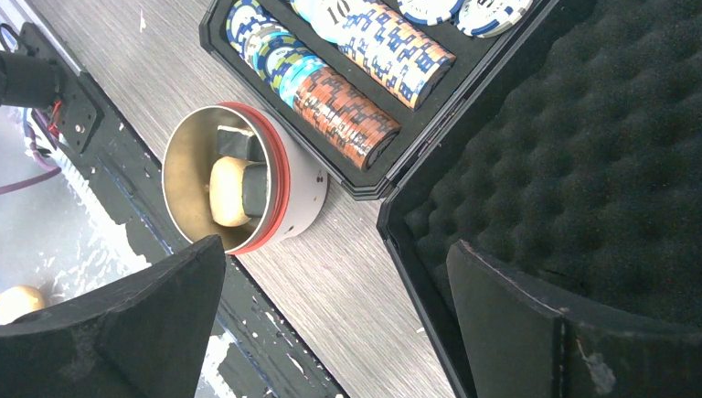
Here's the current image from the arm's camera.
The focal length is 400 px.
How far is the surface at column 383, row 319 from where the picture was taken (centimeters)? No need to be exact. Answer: Approximately 33 centimeters.
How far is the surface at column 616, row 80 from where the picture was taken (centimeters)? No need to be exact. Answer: Approximately 19 centimeters.
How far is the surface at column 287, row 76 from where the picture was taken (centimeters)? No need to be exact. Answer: Approximately 27 centimeters.
